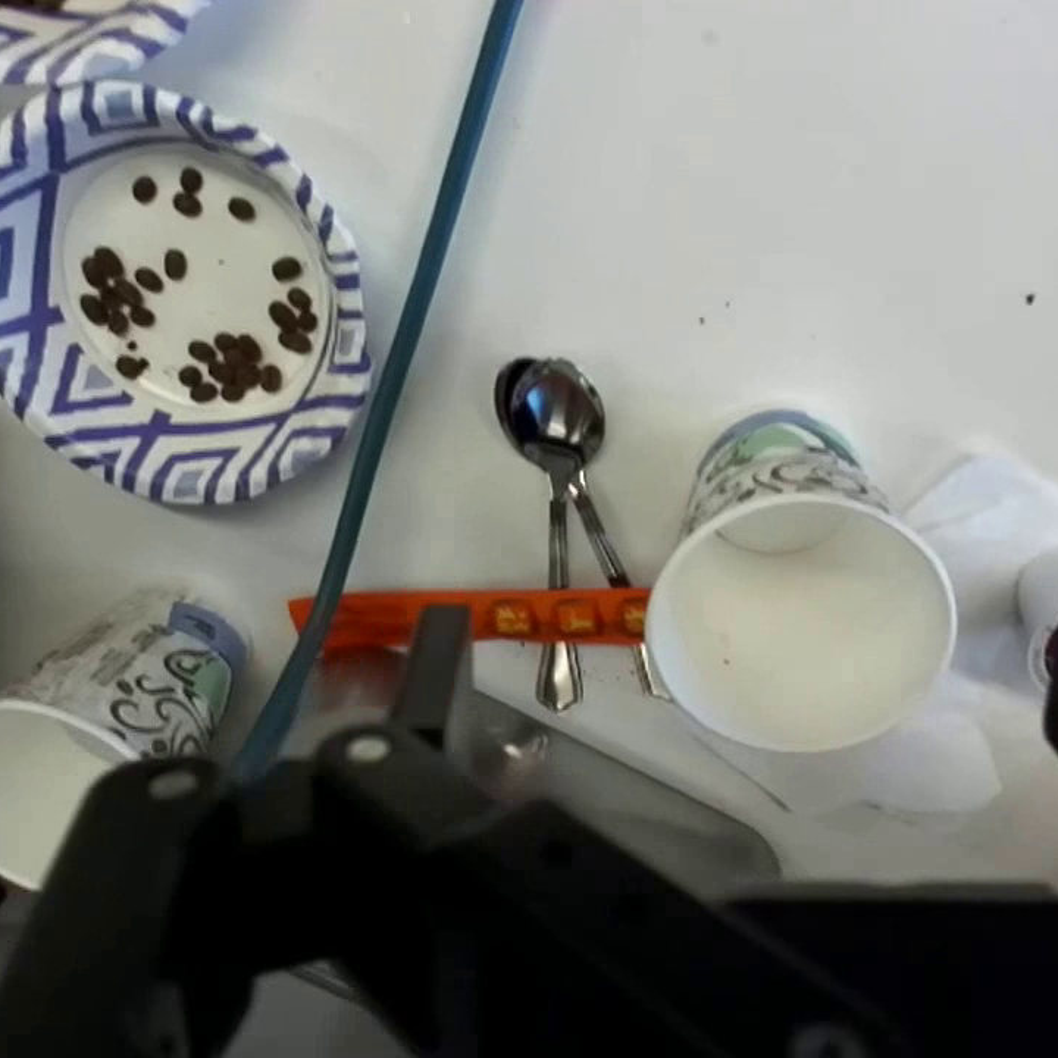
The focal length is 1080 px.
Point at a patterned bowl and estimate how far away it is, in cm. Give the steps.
Location: (108, 137)
Edge pixels: (0, 393), (314, 190)
Span in the image = √((314 − 0)² + (393 − 190)²) = 374 px
True span ≈ 13.9 cm
Distance from the camera = focal length × true span / span in the image = 1080 × 13.9 / 374 = 40.1 cm
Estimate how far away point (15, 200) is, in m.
0.374
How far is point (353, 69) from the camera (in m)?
0.367
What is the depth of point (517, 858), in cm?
9.0
